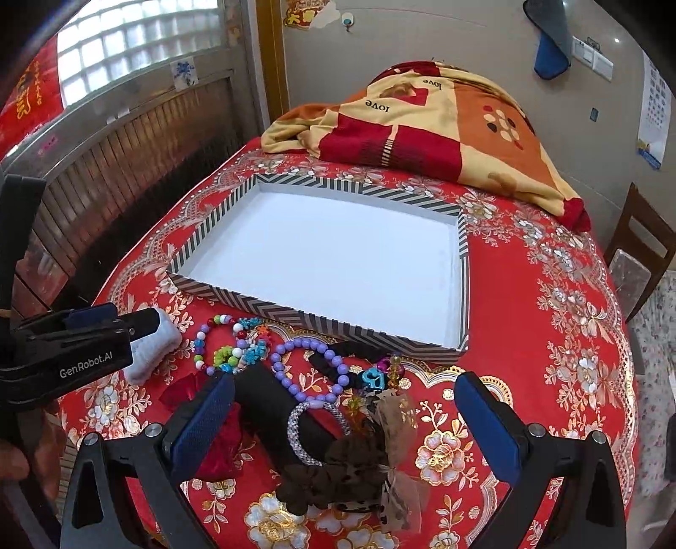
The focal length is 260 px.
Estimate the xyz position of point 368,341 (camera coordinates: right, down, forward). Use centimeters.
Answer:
(2.5, 3.7, 22.7)

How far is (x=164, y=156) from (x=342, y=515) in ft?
2.314

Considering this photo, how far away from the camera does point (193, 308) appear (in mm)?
272

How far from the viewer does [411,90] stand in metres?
0.498

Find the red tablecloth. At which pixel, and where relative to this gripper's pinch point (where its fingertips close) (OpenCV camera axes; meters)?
[549,338], offset (0.255, 0.011, 0.112)

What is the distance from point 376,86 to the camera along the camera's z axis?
0.530 meters

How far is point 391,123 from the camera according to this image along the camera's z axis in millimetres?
451

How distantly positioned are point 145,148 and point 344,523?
2.278 ft

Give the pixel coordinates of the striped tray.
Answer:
(320,315)

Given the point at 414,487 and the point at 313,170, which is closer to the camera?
the point at 414,487

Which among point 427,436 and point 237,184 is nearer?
point 427,436

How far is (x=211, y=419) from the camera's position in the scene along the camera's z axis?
84 mm

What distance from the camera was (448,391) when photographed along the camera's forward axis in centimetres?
21.7

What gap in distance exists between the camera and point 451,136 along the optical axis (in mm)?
416

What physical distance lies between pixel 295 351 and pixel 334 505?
146mm

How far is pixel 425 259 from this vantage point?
12.14 inches

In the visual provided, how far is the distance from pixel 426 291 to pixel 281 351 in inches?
6.59

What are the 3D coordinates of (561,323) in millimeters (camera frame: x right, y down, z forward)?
(292, 32, 252)

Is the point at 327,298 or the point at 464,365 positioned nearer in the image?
the point at 464,365
